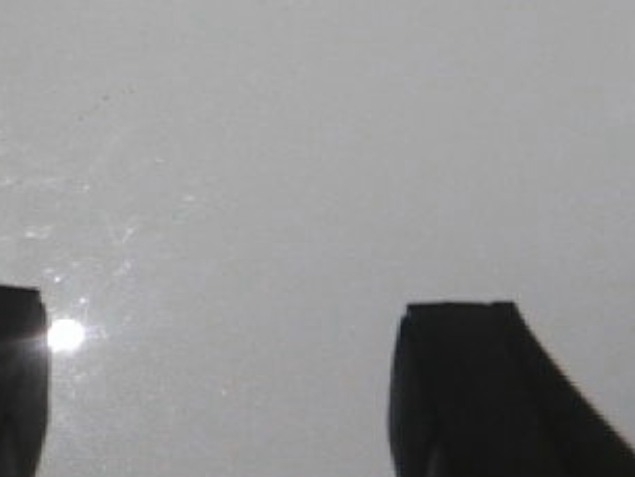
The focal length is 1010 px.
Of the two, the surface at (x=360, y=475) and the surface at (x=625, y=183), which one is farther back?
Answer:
The surface at (x=625, y=183).
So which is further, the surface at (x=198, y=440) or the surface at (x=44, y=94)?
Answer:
The surface at (x=44, y=94).
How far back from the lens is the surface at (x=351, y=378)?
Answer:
Roughly 38.8 centimetres.
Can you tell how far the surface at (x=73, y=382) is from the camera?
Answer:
Roughly 36.5 centimetres.
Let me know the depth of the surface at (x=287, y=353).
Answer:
Roughly 38.9 centimetres.
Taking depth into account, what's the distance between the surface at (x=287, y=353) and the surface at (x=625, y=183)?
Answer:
Roughly 18.7 centimetres.
